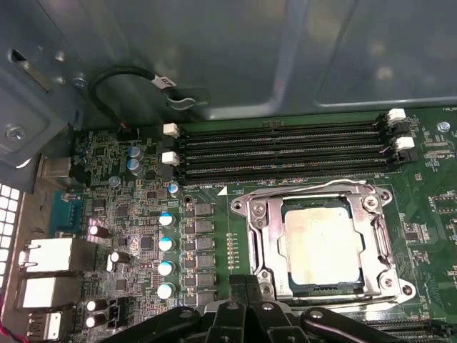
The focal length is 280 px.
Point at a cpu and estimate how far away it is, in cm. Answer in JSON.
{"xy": [320, 245], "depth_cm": 16.4}
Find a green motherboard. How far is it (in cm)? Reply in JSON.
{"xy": [208, 236], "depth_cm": 17.4}
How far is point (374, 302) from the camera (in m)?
0.158
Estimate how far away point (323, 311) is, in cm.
10.5
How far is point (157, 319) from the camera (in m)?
0.096
